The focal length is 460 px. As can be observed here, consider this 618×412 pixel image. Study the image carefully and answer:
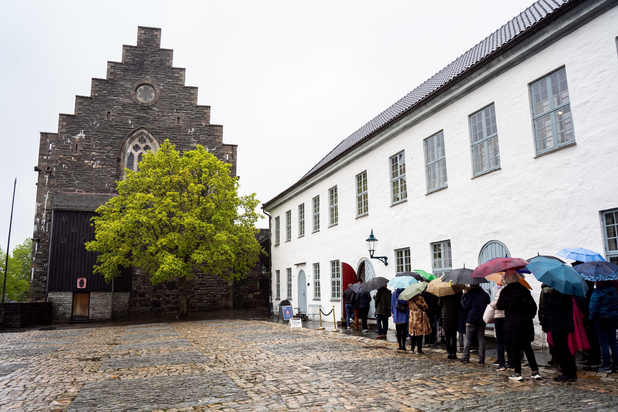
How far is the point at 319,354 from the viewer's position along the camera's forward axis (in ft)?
34.0

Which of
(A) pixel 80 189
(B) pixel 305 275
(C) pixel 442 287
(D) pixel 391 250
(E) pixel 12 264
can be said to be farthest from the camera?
(E) pixel 12 264

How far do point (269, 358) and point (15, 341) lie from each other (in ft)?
34.4

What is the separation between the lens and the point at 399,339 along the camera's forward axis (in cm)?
1096

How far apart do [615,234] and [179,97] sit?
30.4m

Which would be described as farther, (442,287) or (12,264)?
(12,264)

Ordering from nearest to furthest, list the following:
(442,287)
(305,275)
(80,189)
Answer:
1. (442,287)
2. (305,275)
3. (80,189)

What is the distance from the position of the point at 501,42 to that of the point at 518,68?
8.12ft

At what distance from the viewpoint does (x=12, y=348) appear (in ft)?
43.3

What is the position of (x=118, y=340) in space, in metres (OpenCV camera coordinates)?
(-6.06, 4.27, 14.70)

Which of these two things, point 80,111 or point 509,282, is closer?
point 509,282

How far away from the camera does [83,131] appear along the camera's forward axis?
31.5 metres

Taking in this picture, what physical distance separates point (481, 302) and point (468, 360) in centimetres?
115

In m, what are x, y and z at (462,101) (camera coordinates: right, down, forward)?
(4.36, -2.96, 13.12)

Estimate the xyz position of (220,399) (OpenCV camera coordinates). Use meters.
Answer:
(-1.20, 2.63, 6.27)

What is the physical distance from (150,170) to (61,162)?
959 centimetres

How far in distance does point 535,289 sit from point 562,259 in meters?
0.88

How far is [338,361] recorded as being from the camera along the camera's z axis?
30.9ft

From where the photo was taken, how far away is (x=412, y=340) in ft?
34.2

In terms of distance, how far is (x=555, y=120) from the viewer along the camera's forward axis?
1012cm

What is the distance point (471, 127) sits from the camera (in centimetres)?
1276

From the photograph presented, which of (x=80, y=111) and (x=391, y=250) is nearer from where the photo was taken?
(x=391, y=250)

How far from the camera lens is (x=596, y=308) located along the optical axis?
7234 millimetres
